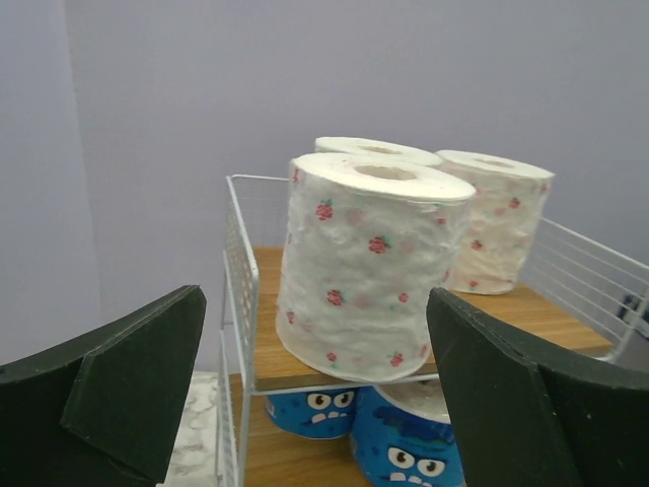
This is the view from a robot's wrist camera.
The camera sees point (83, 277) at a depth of 64cm.
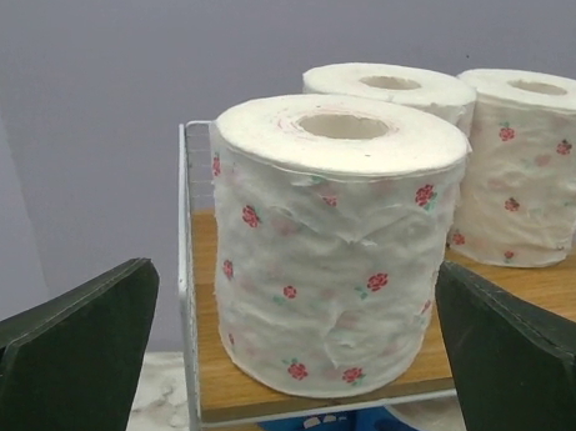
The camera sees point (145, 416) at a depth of 70cm.
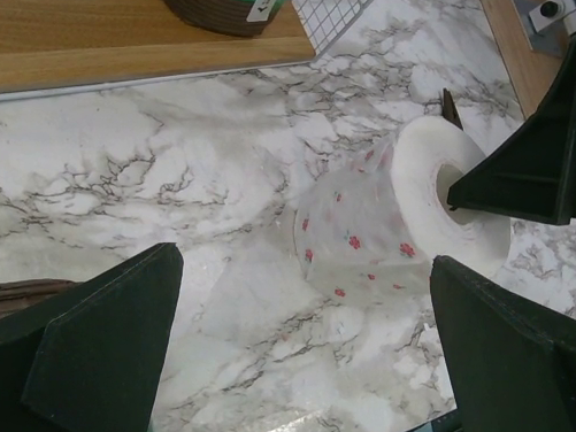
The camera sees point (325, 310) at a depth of 34cm.
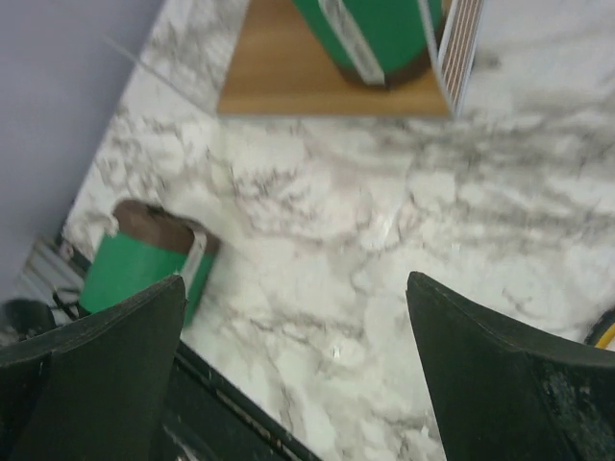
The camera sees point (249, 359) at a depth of 39cm.
